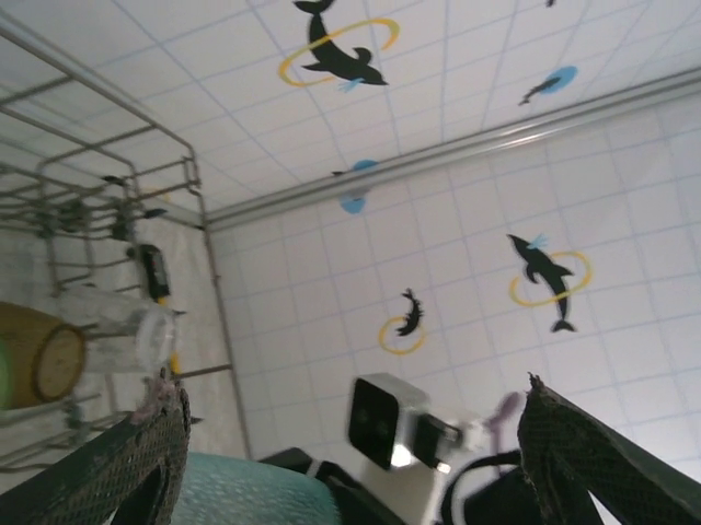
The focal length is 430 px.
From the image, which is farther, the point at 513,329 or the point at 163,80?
the point at 513,329

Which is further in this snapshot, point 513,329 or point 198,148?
point 513,329

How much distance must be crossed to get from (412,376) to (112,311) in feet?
1.737

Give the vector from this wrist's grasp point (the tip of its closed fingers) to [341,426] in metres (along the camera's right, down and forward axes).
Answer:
(-0.016, 0.256, 0.670)

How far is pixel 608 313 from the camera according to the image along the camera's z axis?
2.292 feet

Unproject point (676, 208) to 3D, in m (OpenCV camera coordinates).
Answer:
(0.532, -0.092, 0.690)

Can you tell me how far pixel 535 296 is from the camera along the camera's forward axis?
0.722 meters

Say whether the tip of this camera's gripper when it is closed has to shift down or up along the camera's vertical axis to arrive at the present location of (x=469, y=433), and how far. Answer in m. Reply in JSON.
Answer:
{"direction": "down", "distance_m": 0.058}

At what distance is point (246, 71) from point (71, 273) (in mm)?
280

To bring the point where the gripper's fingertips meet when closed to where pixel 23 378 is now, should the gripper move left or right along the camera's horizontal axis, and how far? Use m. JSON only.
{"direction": "left", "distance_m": 0.189}

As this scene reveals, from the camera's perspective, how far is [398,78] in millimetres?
503

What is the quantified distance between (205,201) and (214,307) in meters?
0.186

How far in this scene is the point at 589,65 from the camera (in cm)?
57.9

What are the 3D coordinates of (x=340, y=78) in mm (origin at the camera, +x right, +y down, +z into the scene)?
(-10, -207, 475)

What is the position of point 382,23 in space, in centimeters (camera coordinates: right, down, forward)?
(3.2, -22.7, 40.2)

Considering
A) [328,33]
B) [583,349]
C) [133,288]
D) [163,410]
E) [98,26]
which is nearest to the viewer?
[163,410]

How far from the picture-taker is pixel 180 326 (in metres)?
0.620

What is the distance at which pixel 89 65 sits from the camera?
0.361 meters

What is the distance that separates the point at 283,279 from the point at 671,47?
69.3cm

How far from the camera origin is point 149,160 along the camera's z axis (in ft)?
1.818

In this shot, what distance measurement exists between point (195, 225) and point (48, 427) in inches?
17.18

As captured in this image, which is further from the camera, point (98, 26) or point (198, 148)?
point (198, 148)

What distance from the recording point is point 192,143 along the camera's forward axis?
540mm

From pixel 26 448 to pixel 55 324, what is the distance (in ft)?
0.537

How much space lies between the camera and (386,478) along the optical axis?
0.771ft

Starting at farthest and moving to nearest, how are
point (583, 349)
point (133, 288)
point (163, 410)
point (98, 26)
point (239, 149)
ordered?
1. point (583, 349)
2. point (239, 149)
3. point (133, 288)
4. point (98, 26)
5. point (163, 410)

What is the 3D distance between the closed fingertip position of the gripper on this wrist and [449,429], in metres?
0.141
